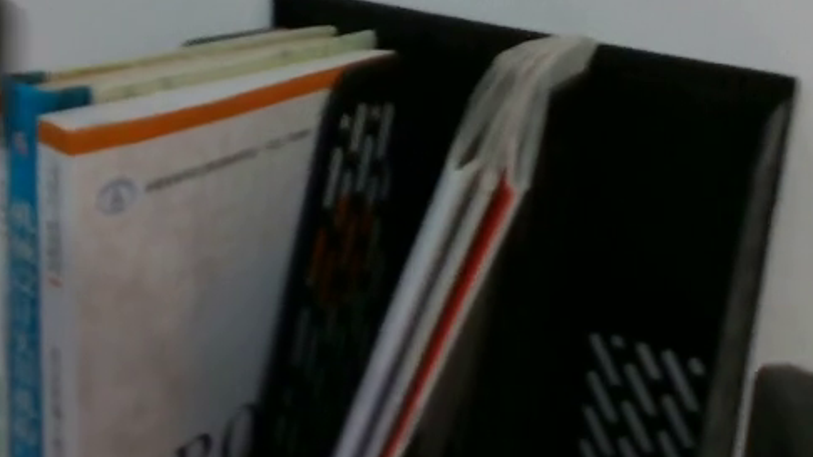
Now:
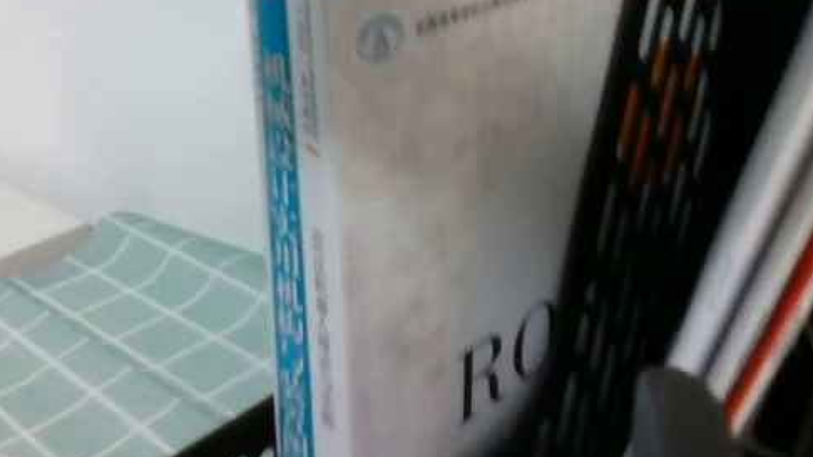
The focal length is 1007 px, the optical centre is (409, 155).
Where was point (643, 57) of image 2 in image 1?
[327, 207]
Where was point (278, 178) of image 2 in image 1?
[20, 303]
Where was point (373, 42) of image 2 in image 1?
[111, 199]
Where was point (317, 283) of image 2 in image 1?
[53, 393]
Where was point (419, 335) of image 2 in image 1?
[139, 435]
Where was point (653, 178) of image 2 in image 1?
[340, 301]
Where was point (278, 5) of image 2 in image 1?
[28, 165]
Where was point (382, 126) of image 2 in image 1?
[115, 263]
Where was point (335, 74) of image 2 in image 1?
[79, 224]
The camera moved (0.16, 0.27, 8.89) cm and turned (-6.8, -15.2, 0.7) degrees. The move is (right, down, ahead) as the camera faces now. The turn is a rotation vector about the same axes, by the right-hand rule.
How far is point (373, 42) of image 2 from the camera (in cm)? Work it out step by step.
Same point in image 1: (111, 199)
Lens distortion: small
Without the rotation = (111, 199) rotated by (6.8, 15.2, -0.7) degrees = (386, 81)
Parallax in y = 81 - 42 = 39 px
Pixels from centre = 81 - 155 = -74 px
Depth = (focal length * move down - pixels from centre * move ahead) / parallax = (1007 * 0.27 - (-74) * 8.89) / 39 = (271.89 - (-657.86)) / 39 = 929.75 / 39 = 23.8 cm
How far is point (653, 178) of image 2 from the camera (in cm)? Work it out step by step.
Same point in image 1: (340, 301)
Lens distortion: small
Without the rotation = (340, 301) rotated by (6.8, 15.2, -0.7) degrees = (611, 180)
Parallax in x = 611 - 653 = -42 px
Pixels from centre = 611 - 409 = 202 px
Depth = (focal length * move right - pixels from centre * move ahead) / parallax = (1007 * 0.16 - 202 * 8.89) / (-42) = (161.12 - 1795.78) / (-42) = -1634.66 / (-42) = 38.9 cm
